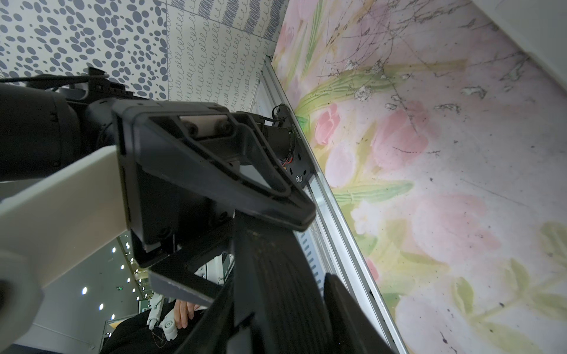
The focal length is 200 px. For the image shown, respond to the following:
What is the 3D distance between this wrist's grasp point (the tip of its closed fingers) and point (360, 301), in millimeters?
220

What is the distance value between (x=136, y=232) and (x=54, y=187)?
0.043 meters

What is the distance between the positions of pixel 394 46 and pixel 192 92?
564mm

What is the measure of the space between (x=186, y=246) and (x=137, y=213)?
1.55 inches

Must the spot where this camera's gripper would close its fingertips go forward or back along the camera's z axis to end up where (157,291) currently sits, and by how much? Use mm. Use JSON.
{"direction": "forward", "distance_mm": 25}

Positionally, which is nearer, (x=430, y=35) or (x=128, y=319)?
(x=430, y=35)

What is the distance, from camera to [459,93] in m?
0.169

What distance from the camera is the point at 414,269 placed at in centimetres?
19.9

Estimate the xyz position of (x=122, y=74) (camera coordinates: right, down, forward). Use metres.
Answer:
(-0.417, -0.243, 0.522)

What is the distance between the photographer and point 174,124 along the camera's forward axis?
0.290 feet

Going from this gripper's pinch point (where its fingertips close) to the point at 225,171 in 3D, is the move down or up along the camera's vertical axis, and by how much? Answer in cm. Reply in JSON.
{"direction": "up", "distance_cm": 5.1}

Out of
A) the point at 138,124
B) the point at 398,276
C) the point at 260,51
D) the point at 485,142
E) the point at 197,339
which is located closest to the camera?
the point at 197,339

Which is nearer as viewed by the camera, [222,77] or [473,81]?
[473,81]

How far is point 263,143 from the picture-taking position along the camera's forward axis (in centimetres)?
11.9

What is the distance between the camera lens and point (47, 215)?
81 millimetres

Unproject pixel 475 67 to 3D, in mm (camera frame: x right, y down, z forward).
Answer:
(158, -80, 160)

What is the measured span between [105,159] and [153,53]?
551mm

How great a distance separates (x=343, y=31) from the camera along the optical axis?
297mm

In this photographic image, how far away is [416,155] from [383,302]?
0.160m

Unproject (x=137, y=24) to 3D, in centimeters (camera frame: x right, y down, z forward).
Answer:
(-33.2, -32.1, 45.7)

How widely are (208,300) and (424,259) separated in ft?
0.645

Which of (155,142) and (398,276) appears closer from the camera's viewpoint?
(155,142)

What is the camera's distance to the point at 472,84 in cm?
16.1

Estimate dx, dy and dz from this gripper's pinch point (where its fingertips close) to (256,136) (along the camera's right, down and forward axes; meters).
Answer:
(-0.015, -0.072, 0.027)

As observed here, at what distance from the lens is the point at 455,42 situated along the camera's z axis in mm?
172

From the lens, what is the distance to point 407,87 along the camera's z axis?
8.24 inches

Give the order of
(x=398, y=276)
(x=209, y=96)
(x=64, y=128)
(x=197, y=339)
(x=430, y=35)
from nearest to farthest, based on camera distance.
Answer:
(x=197, y=339) → (x=64, y=128) → (x=430, y=35) → (x=398, y=276) → (x=209, y=96)
